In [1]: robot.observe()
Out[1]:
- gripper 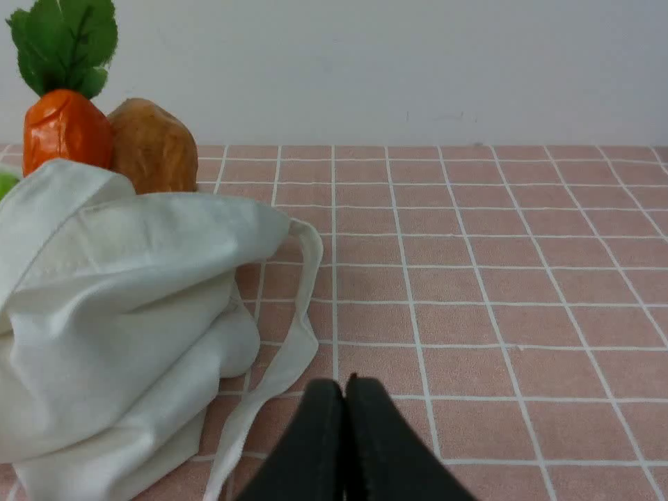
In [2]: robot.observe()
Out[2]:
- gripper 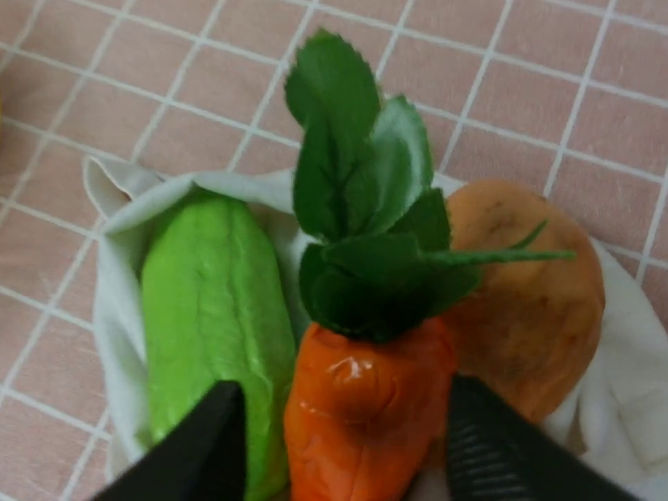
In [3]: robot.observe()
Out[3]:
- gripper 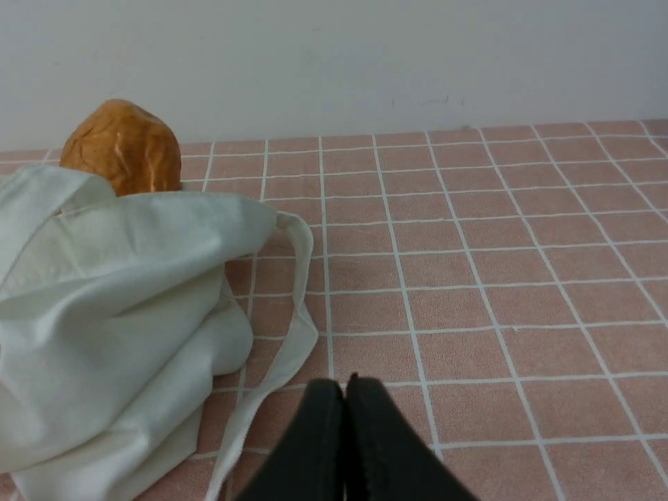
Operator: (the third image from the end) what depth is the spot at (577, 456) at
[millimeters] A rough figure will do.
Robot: 309 mm.
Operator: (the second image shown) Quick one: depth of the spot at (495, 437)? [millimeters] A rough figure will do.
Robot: 90 mm.
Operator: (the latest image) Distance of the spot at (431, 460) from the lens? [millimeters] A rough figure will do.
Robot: 85 mm.
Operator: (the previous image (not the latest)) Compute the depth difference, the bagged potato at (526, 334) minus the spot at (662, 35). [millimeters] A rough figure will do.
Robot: -120 mm.
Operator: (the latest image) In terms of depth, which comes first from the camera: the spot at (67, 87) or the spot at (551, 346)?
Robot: The spot at (551, 346).
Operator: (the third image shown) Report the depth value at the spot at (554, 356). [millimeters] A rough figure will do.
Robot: 350 mm.
